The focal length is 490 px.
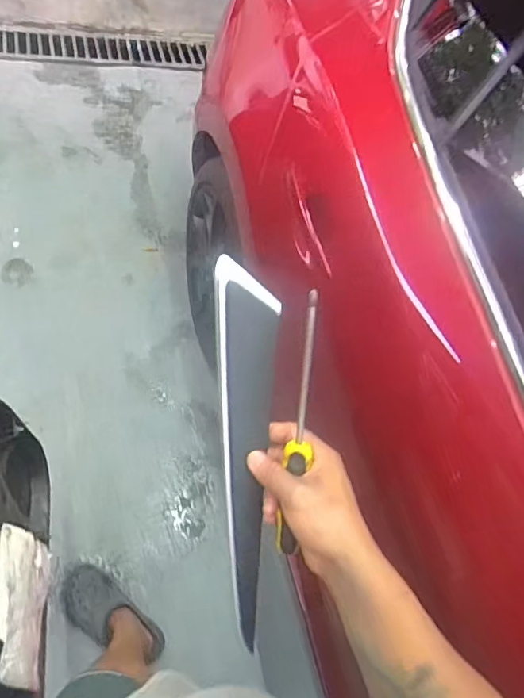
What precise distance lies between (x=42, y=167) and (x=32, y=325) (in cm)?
77.8

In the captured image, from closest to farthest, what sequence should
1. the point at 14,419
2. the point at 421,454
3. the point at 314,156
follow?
the point at 421,454, the point at 314,156, the point at 14,419

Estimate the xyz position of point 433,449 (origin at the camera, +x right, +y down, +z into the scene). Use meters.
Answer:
(0.256, 0.150, 0.739)

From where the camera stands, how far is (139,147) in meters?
2.24

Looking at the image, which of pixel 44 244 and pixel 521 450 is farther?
pixel 44 244

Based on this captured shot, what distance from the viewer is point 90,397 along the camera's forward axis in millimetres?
1538

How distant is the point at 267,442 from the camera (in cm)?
48.1

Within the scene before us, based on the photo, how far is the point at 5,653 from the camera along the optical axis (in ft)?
2.42

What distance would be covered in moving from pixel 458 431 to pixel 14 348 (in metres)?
1.39

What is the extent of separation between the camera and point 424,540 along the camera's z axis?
0.77m

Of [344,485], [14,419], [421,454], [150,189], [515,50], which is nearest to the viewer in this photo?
[344,485]

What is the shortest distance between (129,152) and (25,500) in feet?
5.42

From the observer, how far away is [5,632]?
73.6cm

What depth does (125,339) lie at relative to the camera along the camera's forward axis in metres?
1.72

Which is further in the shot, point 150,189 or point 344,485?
point 150,189

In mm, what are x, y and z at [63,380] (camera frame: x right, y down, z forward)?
(-620, 98, 1537)

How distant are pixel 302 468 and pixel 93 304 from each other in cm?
144.3

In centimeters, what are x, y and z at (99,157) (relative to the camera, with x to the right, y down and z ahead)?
(-70.6, -83.3, 214.4)

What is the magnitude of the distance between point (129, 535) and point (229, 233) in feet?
2.85

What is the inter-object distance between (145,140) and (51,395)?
4.473 ft

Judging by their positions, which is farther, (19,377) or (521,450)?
(19,377)

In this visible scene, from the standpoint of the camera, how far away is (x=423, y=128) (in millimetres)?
746

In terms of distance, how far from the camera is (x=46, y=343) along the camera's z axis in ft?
5.27
